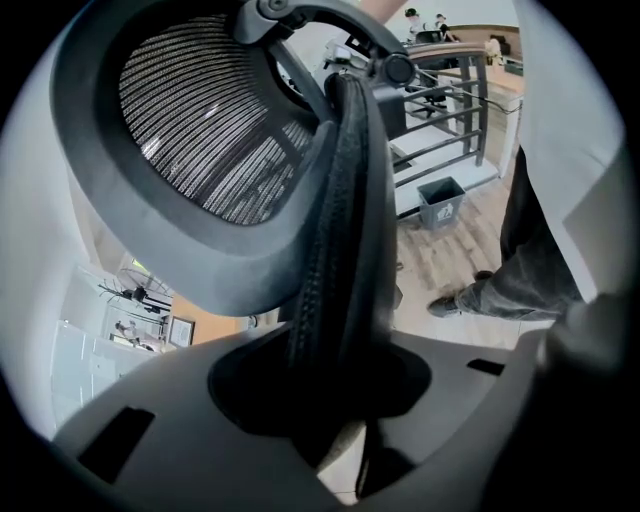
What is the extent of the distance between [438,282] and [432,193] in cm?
59.2

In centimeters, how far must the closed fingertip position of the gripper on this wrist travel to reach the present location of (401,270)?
104.2

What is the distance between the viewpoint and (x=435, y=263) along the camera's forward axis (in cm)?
87.0

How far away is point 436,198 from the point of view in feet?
2.799

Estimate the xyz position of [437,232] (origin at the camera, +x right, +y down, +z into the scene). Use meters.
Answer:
(0.864, -0.146, 0.933)

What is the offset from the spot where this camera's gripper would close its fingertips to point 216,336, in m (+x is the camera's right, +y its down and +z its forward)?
(-0.382, 0.254, 0.337)

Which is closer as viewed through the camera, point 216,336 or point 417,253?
point 216,336

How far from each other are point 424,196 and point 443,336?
0.897 m

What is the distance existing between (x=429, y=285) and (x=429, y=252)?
0.234 m

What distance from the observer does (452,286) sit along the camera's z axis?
75.9cm

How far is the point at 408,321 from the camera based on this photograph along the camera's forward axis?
32.40 inches

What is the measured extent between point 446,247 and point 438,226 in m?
0.167

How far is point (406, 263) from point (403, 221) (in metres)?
0.357

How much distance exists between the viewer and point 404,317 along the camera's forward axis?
0.845 meters

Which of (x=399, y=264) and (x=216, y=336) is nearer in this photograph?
(x=216, y=336)

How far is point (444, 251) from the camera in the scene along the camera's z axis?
862 millimetres

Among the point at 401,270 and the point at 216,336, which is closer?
the point at 216,336

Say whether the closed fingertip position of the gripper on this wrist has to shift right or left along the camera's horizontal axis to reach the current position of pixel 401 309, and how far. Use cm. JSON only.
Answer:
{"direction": "right", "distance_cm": 52.7}

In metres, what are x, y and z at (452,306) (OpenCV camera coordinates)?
(0.754, 0.307, 0.663)

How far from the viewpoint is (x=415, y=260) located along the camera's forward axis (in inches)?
37.47

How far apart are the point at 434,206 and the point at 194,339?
1.455 m

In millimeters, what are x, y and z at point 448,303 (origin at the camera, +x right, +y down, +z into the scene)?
(747, 296, 690)

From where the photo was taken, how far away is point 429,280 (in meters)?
0.852

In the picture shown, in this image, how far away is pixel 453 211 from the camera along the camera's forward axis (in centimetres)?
78.3
